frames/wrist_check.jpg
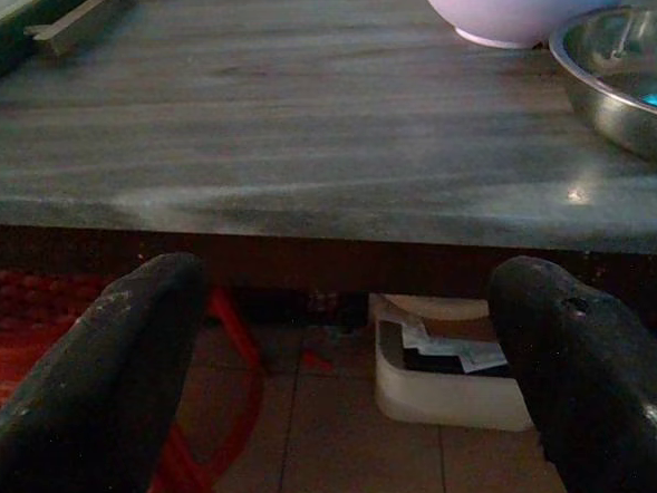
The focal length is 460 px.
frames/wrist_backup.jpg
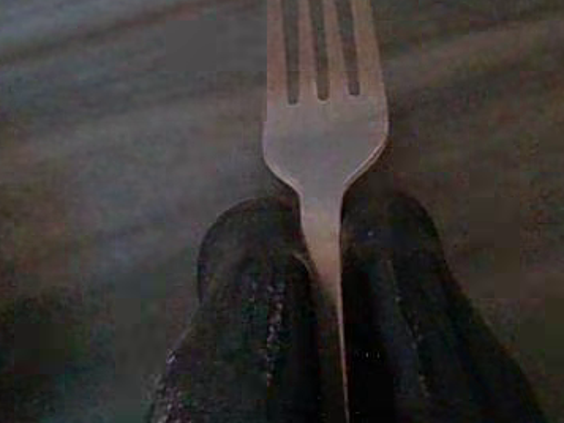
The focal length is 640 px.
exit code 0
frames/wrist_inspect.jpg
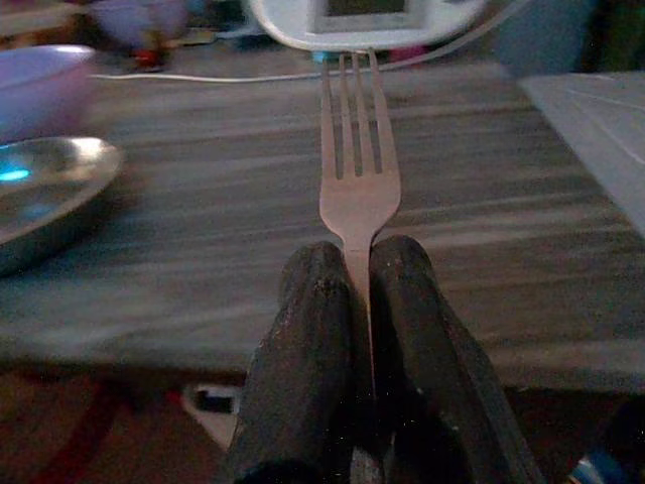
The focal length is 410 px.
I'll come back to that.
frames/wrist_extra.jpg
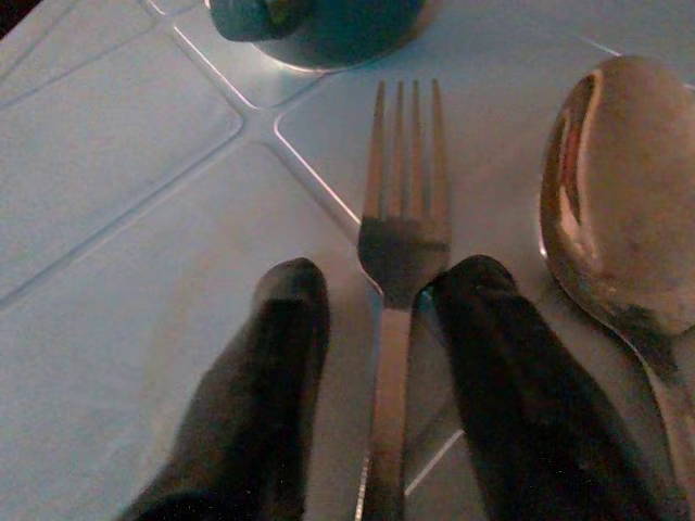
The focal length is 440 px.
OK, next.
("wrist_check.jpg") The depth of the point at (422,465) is 795 mm.
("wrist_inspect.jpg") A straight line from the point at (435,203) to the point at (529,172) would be 65 mm long.
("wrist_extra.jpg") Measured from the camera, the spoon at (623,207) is 95 mm away.
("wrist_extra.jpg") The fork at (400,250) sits 113 mm from the camera.
